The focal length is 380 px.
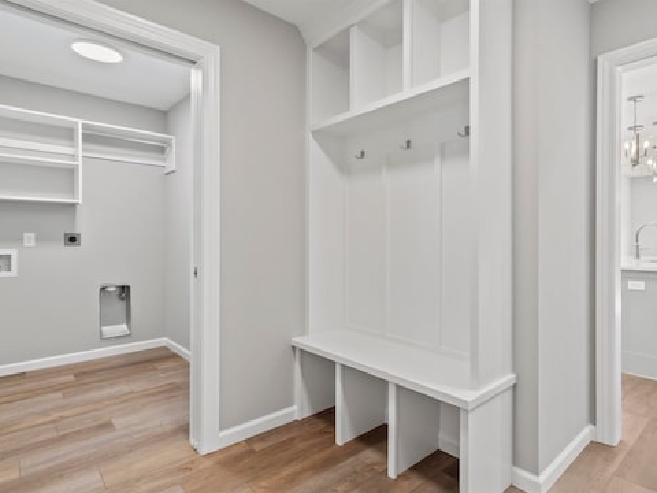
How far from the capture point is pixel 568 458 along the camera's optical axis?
1.88 meters

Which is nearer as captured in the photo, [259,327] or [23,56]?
[259,327]

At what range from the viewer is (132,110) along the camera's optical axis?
13.8 feet

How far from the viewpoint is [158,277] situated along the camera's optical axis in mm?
4422

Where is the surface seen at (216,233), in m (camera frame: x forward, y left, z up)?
(2.22, 0.61, 0.07)

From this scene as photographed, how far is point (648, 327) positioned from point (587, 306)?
1594 mm

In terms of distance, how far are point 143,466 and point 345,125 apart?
2.20 meters

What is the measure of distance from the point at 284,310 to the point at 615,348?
1992mm

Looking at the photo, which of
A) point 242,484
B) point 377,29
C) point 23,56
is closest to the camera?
point 242,484

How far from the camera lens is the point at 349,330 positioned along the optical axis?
8.61ft

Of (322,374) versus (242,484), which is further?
(322,374)

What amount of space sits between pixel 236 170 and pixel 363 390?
4.99 ft

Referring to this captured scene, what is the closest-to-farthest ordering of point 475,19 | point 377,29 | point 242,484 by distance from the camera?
point 475,19, point 242,484, point 377,29

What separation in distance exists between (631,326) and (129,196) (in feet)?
16.4

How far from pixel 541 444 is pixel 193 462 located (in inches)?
70.0

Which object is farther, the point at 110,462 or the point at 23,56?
the point at 23,56

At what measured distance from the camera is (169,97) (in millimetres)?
4024

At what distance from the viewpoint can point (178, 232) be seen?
415 centimetres

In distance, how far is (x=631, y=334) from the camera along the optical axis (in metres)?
3.11

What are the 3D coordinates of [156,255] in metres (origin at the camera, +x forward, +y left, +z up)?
(4.41, 1.85, -0.10)

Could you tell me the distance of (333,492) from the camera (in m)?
1.81

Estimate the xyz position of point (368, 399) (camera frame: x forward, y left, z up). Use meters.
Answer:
(2.36, -0.26, -0.95)

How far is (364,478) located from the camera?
6.25 ft
